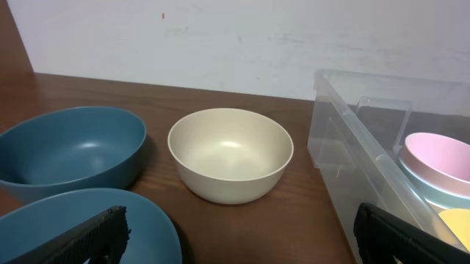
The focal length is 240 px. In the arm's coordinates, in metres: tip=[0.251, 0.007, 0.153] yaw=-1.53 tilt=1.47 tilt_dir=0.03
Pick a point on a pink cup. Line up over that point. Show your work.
Pink cup: pixel (435, 155)
Where the gripper would land: below the image
Gap right in the image ≈ 0.213 m
Gap up in the image ≈ 0.132 m
Image right, in the arm's axes = (cos(yaw), sin(yaw)) = (cos(-1.53), sin(-1.53)) = (0.041, -0.999)
Image up, in the arm's axes = (-sin(yaw), cos(yaw)) = (0.999, 0.041)
Move = gap right × image right + gap up × image up = 0.213 × (0.041, -0.999) + 0.132 × (0.999, 0.041) = (0.141, -0.207) m
New position = tip + move = (0.251, 0.007) + (0.141, -0.207) = (0.392, -0.200) m
Length of the move = √(0.141² + (-0.207)²) = 0.250 m
Lined up already (within 0.02 m)? 0.250 ≥ 0.02, so no
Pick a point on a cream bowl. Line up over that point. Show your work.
Cream bowl: pixel (230, 147)
Where the gripper would land: below the image
Gap right in the image ≈ 0.008 m
Gap up in the image ≈ 0.264 m
Image right, in the arm's axes = (cos(yaw), sin(yaw)) = (cos(-1.53), sin(-1.53)) = (0.041, -0.999)
Image up, in the arm's axes = (-sin(yaw), cos(yaw)) = (0.999, 0.041)
Move = gap right × image right + gap up × image up = 0.008 × (0.041, -0.999) + 0.264 × (0.999, 0.041) = (0.264, 0.003) m
New position = tip + move = (0.251, 0.007) + (0.264, 0.003) = (0.515, 0.010) m
Length of the move = √(0.264² + 0.003²) = 0.264 m
Lined up already (within 0.02 m)? 0.264 ≥ 0.02, so no
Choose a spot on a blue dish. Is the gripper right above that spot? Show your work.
Blue dish: pixel (69, 150)
Where the gripper would land: below the image
Gap right in the image ≈ -0.235 m
Gap up in the image ≈ 0.226 m
Image right, in the arm's axes = (cos(yaw), sin(yaw)) = (cos(-1.53), sin(-1.53)) = (0.041, -0.999)
Image up, in the arm's axes = (-sin(yaw), cos(yaw)) = (0.999, 0.041)
Move = gap right × image right + gap up × image up = -0.235 × (0.041, -0.999) + 0.226 × (0.999, 0.041) = (0.216, 0.244) m
New position = tip + move = (0.251, 0.007) + (0.216, 0.244) = (0.467, 0.251) m
Length of the move = √(0.216² + 0.244²) = 0.326 m
Lined up (within 0.02 m)? 0.326 ≥ 0.02, so no
